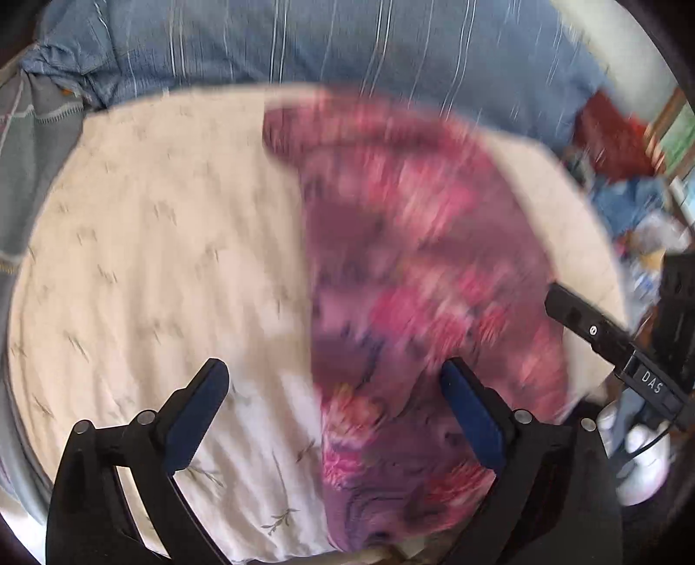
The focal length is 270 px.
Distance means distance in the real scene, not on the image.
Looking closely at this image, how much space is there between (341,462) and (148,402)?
10.2 centimetres

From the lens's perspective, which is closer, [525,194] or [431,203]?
[431,203]

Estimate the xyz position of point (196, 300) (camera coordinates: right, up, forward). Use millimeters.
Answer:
(-78, -8, 133)

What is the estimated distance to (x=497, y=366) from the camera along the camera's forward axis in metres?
0.126

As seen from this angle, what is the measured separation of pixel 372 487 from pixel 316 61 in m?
0.437

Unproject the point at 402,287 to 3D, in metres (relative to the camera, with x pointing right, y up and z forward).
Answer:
(0.033, -0.001, 0.135)

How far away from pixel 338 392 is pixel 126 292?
13.6 cm

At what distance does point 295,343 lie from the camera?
135 mm

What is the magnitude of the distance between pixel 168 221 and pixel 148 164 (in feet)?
0.236

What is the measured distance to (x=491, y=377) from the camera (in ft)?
0.404

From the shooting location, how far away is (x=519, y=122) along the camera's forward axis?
387 millimetres

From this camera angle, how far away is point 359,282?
13.4cm

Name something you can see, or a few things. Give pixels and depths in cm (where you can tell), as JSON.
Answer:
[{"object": "blue plaid quilt", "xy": [330, 44]}, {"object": "pink-and-purple floral garment", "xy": [412, 278], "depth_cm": 13.8}, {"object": "cream leaf-print sheet", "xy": [143, 244], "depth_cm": 14.0}]

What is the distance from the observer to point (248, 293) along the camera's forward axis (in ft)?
0.460

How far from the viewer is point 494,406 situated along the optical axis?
7.4 cm

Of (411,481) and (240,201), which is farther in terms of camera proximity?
(240,201)

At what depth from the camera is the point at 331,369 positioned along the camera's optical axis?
11.7 centimetres

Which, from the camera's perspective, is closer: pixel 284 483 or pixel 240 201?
pixel 284 483
